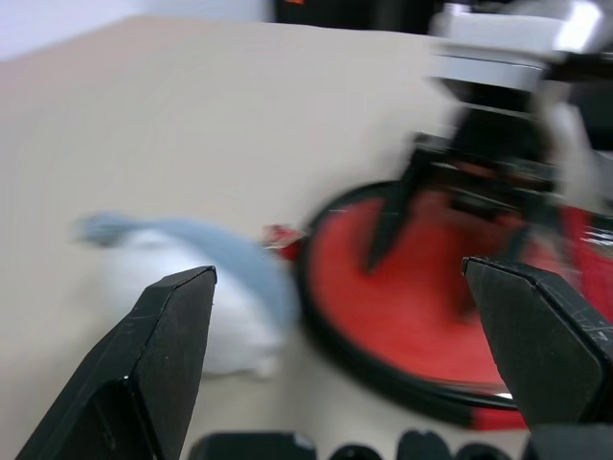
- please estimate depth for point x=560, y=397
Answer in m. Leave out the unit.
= 0.067
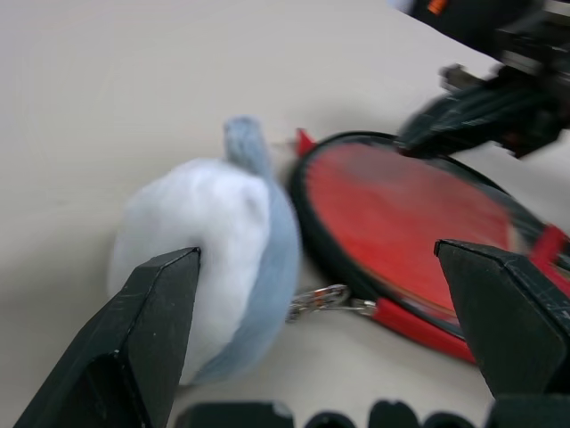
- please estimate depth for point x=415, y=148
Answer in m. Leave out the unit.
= 0.183
